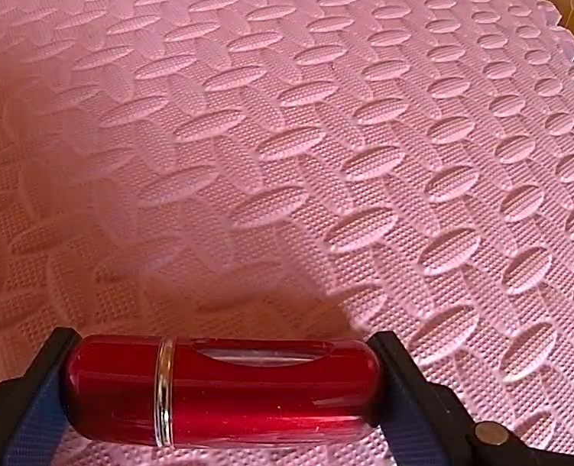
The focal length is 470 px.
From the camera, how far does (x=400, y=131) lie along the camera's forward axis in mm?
182

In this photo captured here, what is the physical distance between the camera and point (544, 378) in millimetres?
127

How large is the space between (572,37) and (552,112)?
11.5 centimetres

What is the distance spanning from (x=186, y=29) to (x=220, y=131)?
0.07 metres

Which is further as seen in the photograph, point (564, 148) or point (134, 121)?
point (564, 148)

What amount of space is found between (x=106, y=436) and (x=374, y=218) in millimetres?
105

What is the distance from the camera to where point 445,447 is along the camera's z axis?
0.246 feet

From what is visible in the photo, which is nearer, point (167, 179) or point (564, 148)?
point (167, 179)

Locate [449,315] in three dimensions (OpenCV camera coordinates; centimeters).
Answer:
(5.0, 2.5, 13.7)

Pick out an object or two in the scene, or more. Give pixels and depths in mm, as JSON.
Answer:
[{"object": "pink mat", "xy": [234, 134], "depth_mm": 169}, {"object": "red tube", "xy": [222, 390], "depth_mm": 91}]

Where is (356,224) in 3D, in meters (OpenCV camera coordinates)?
(0.023, -0.002, 0.152)

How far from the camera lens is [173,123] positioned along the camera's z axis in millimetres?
170

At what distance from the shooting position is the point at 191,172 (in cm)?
15.7

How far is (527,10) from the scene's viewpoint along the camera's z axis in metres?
0.28

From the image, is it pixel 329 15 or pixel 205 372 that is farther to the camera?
pixel 329 15

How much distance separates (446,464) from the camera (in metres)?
0.07

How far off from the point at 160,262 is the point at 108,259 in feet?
0.05

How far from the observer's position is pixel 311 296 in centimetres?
13.6
